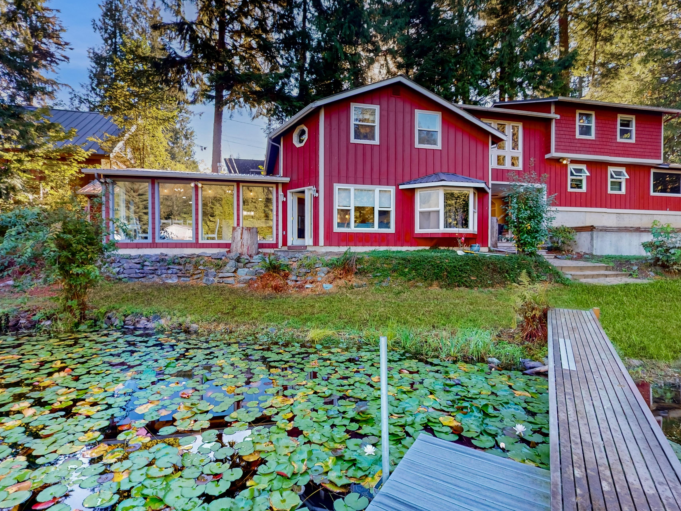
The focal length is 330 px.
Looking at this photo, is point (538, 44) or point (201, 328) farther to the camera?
point (538, 44)

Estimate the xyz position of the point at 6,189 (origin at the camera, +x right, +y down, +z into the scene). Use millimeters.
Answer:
(-9807, -1950, 10298)

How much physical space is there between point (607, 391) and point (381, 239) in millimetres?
8803

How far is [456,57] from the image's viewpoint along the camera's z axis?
657 inches

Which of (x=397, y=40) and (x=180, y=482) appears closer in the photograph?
(x=180, y=482)

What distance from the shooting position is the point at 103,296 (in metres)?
7.35

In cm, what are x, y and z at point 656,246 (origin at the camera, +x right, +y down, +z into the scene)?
(851, -25, 859)

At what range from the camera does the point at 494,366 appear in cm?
385

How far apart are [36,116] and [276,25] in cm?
1146

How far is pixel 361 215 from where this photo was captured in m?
10.9

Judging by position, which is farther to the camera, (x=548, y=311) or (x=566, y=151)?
(x=566, y=151)

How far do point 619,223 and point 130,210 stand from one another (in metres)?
19.6

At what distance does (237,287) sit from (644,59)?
23.7 m

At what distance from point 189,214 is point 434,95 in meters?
9.25

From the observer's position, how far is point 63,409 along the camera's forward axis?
292 cm

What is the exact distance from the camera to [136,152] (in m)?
21.5

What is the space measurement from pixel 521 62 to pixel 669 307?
1591 centimetres

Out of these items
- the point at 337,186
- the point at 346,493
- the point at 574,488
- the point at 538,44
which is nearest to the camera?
the point at 574,488

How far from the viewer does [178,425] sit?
262 cm

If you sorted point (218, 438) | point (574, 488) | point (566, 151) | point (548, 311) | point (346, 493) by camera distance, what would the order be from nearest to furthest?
point (574, 488), point (346, 493), point (218, 438), point (548, 311), point (566, 151)

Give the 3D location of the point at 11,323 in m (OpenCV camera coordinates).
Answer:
(-5.74, 1.18, 6.12)

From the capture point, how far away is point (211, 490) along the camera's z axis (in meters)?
1.91

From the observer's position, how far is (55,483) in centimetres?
205
